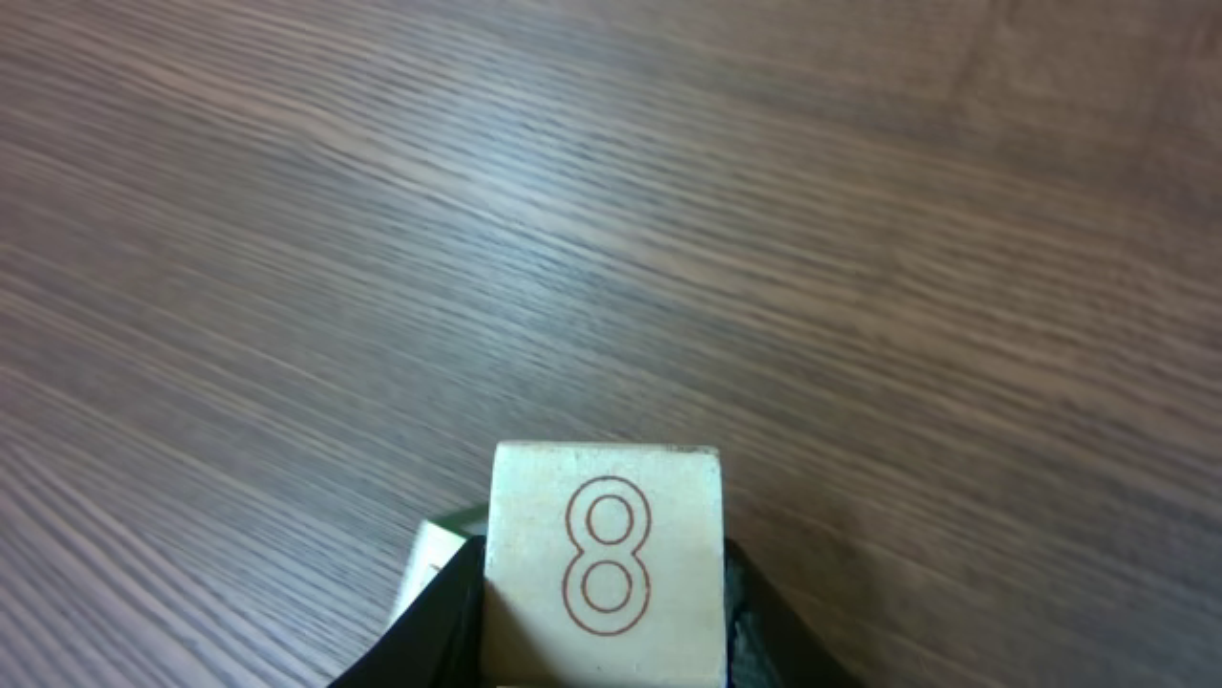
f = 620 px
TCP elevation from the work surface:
4.9 cm
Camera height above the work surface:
14.4 cm
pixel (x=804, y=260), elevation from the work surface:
0.0 cm
